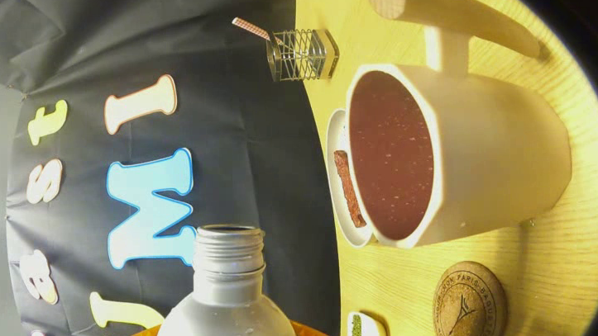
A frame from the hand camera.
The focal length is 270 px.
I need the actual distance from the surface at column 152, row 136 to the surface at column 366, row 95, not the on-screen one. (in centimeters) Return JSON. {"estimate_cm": 75}
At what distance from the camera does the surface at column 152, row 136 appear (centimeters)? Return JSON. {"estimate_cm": 71}
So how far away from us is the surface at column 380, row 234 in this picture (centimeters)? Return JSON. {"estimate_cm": 10}
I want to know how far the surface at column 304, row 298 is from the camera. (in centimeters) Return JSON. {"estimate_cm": 57}
